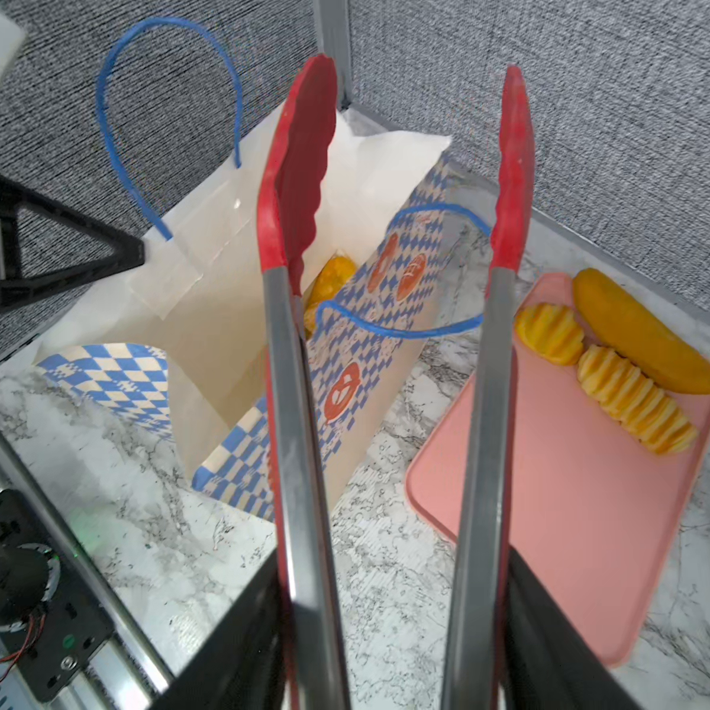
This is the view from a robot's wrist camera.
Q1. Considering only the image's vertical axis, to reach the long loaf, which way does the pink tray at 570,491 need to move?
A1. Up.

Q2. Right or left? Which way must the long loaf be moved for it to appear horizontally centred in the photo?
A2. Left.

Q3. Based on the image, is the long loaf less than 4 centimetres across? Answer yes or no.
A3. No.

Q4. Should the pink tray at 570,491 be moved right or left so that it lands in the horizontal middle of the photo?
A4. Left.

